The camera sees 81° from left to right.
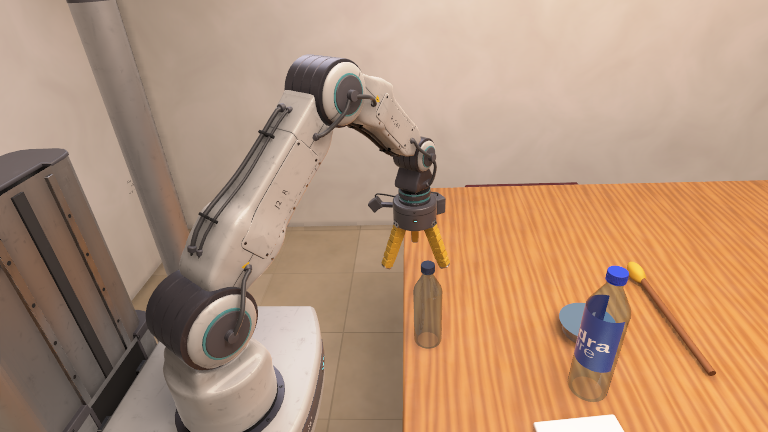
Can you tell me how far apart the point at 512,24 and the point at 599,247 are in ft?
4.599

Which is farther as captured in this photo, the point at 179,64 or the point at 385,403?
the point at 179,64

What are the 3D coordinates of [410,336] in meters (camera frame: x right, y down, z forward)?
(0.063, 0.288, 1.070)

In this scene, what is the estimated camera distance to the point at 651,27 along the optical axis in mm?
2241

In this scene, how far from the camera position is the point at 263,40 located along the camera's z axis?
2.349m

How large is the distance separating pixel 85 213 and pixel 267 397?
0.351m

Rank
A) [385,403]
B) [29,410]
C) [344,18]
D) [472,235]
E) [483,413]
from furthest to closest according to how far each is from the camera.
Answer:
[344,18] > [385,403] > [472,235] > [483,413] > [29,410]

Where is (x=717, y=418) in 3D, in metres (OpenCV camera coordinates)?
(0.634, 0.385, 0.851)

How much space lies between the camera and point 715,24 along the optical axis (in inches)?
87.50

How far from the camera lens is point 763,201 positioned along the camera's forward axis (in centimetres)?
153.0

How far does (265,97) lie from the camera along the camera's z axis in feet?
8.210

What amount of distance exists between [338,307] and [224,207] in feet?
5.765

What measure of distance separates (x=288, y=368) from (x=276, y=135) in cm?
36.0

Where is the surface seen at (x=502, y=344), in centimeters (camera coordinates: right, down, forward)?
(27.4, 29.7, 103.5)

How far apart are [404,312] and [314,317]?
1.313 feet

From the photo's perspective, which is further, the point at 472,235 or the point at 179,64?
the point at 179,64

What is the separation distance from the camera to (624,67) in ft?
7.687

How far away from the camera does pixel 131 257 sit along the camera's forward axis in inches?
92.98

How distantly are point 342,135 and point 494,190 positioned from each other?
117.9 cm

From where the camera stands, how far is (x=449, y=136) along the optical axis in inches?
101.32

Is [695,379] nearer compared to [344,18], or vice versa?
[695,379]

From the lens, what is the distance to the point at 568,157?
2.608 metres

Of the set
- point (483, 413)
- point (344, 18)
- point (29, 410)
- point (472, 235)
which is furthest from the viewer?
point (344, 18)
